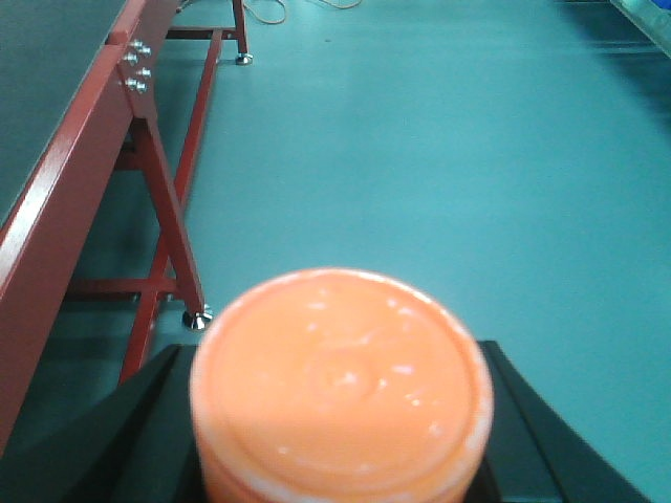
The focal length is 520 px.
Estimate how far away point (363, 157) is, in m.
1.821
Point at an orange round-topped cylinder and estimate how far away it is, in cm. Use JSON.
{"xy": [341, 390], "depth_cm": 9.4}
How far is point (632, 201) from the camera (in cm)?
168.9
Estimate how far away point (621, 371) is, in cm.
127.2
